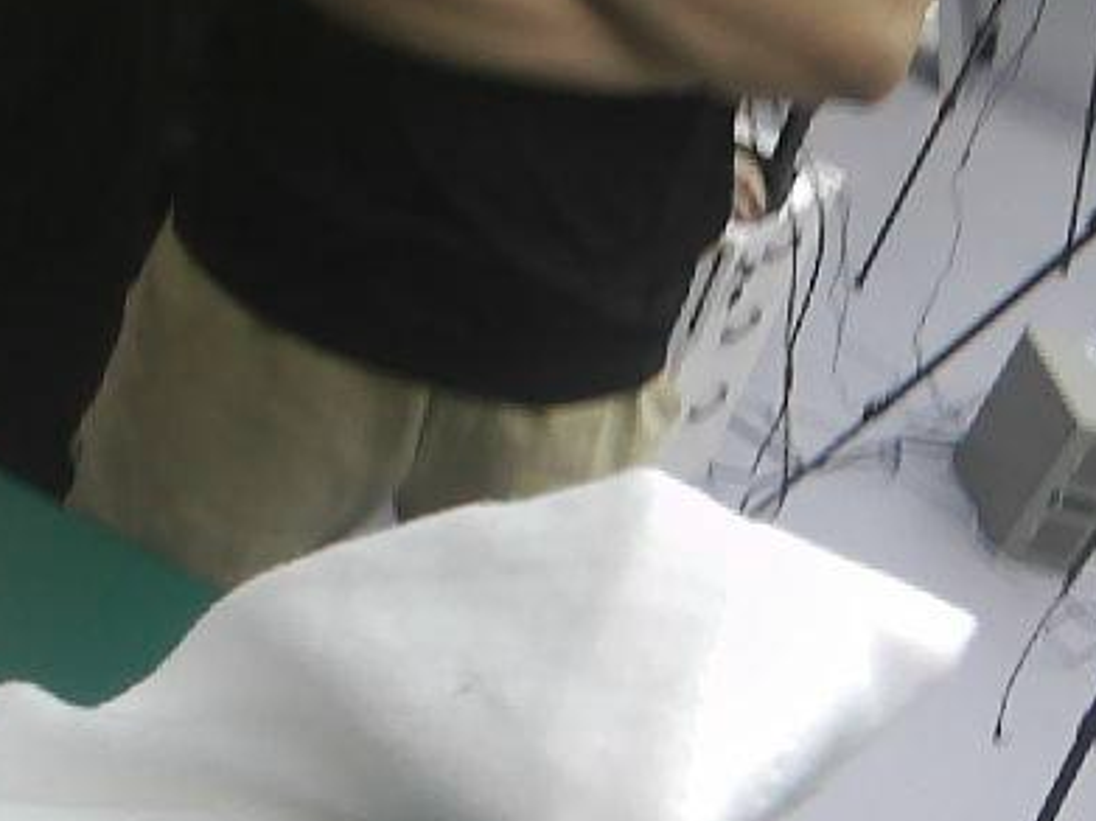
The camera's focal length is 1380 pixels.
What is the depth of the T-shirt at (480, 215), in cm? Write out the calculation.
Real span: about 33.3 cm
Opposite edges: (198, 136), (689, 274)
Span in the image = sqrt((689 - 198)^2 + (274 - 136)^2) = 510 px
Depth = focal length * real span / span in the image = 1380 * 33.3 / 510 = 90.1 cm
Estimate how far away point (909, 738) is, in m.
2.161
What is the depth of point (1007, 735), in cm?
224.6
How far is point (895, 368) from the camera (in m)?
3.010
